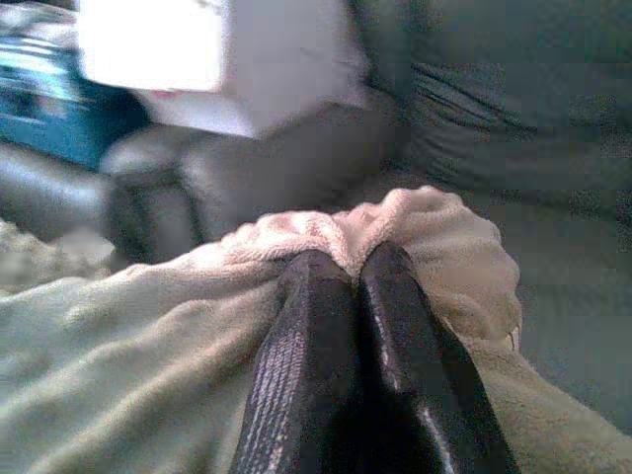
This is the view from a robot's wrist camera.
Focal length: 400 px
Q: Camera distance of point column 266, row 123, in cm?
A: 74.8 centimeters
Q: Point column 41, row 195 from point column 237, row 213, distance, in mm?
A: 697 millimeters
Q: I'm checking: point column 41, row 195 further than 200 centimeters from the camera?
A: no
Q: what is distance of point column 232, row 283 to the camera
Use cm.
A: 11.0 centimeters
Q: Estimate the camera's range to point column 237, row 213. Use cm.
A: 64.1 centimeters
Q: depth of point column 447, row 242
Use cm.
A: 11.9 centimeters
